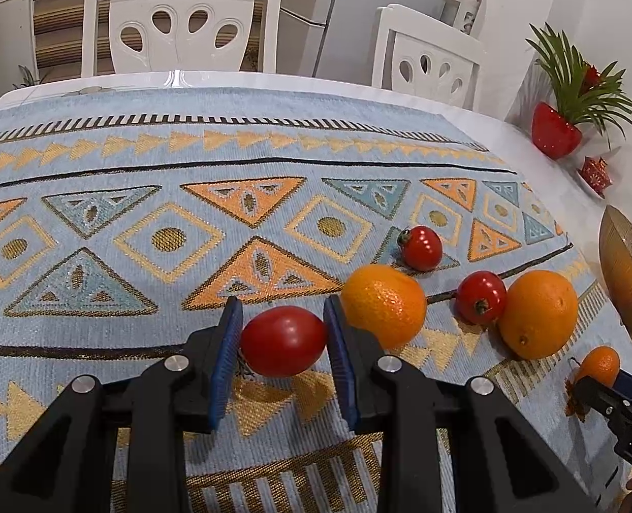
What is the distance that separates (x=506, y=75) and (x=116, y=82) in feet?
2.942

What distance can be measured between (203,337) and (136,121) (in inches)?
8.68

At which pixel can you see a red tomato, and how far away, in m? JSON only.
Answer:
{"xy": [284, 341], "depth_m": 0.117}

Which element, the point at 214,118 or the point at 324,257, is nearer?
the point at 324,257

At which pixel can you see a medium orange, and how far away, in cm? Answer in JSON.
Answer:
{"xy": [384, 304], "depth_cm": 13.8}

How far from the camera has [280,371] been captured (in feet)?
0.392

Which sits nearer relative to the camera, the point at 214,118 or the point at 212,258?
the point at 212,258

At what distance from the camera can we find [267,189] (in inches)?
8.07

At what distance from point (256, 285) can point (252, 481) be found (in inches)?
3.81

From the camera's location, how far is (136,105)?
0.248 meters

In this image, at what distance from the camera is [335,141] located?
10.56 inches

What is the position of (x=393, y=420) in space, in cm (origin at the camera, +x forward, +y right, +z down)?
(6.4, 1.9, 3.8)

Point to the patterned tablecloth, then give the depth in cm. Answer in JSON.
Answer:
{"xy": [180, 187], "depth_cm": 18.5}

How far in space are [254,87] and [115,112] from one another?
18.6 cm

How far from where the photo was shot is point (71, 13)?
803 mm

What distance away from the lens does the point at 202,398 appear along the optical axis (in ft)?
0.227

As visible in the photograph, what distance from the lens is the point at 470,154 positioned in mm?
349

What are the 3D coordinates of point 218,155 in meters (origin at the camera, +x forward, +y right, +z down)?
(0.213, -0.071, -0.074)

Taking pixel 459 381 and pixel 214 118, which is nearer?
pixel 459 381

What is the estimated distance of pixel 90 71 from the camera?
36.0 cm
